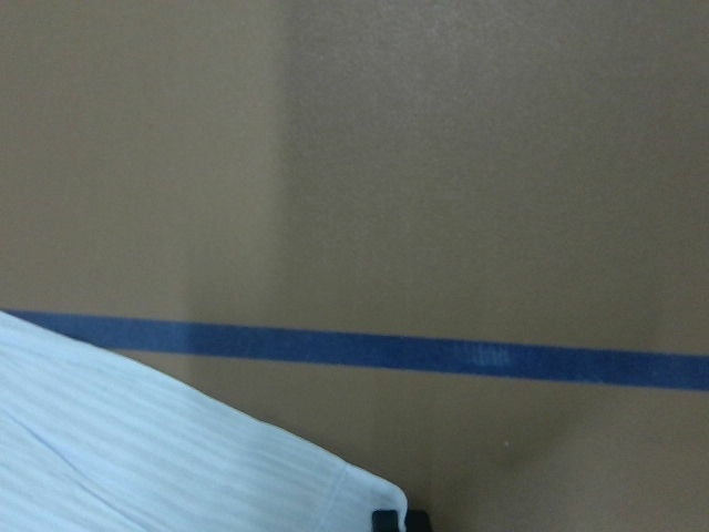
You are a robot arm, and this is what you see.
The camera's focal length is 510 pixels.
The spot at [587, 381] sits 149 mm from the camera.
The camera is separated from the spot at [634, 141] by 141 mm.
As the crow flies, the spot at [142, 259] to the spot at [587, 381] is 138 mm.
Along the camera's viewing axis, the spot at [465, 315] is 150 mm out.
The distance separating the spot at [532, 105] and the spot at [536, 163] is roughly 16 mm.
